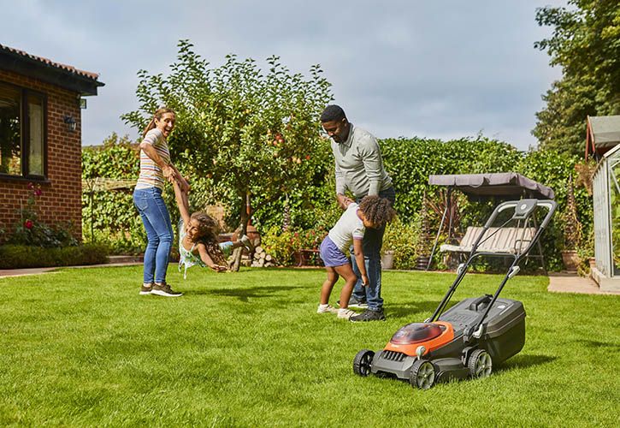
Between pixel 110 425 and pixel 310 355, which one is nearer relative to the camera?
pixel 110 425

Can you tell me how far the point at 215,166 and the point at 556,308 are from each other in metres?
6.28

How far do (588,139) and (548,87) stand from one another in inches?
1216

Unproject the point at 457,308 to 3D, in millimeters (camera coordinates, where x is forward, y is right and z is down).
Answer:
(4055, 925, 594)

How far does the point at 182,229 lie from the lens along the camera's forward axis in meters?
6.81

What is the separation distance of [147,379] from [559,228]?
35.0 feet

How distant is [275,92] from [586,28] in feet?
38.8

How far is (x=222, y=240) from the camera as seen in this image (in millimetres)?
8172

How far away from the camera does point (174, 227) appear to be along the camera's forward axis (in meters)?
13.0

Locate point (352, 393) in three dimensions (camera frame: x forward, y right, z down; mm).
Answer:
(3184, 211, 884)

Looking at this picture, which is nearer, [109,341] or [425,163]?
[109,341]

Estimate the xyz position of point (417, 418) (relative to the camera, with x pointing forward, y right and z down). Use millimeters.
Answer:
(2791, 466, 883)

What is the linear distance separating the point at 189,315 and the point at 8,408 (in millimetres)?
2666

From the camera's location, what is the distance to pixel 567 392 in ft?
10.7

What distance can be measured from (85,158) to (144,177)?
33.3ft

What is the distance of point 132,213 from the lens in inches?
589

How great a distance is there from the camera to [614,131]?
1056 centimetres

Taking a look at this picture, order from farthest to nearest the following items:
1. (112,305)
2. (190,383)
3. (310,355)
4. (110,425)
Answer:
(112,305)
(310,355)
(190,383)
(110,425)

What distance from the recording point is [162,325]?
487cm

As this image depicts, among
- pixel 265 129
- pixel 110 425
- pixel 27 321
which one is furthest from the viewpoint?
pixel 265 129

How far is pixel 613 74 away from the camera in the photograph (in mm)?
17625

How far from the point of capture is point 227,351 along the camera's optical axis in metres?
4.09

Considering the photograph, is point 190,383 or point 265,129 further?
point 265,129
